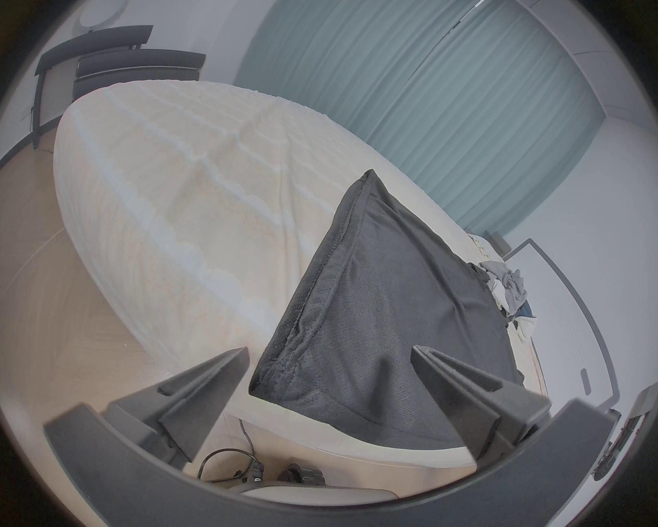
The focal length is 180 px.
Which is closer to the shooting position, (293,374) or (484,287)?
(293,374)

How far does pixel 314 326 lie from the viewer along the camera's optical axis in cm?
10.2

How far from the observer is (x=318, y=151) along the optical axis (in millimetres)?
331

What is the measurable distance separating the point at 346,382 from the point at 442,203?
6.145 ft

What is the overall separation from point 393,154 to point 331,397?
1.77 m

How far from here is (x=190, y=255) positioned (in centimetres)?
9.2

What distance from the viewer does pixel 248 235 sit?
123 mm

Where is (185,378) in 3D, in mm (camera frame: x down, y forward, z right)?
(45, 50, -56)

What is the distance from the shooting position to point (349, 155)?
0.46 metres

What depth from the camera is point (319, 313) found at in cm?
10.7

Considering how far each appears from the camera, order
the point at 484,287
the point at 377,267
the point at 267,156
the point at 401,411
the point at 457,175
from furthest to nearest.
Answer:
1. the point at 457,175
2. the point at 484,287
3. the point at 267,156
4. the point at 377,267
5. the point at 401,411

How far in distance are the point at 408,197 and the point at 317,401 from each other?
628 mm

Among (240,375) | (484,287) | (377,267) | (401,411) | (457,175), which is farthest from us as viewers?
(457,175)

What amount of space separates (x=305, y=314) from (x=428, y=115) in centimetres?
181.3

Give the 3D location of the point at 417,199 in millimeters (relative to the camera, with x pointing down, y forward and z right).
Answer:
(-268, 669, 371)

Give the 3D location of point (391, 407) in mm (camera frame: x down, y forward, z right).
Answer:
(98, 98, 43)

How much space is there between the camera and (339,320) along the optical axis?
0.12 metres

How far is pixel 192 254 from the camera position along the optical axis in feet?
0.31

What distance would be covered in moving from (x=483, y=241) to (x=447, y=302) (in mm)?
1445

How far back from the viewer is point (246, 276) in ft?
0.35

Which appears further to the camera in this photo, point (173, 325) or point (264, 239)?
point (264, 239)

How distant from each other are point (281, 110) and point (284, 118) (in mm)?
125

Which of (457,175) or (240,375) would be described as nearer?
(240,375)
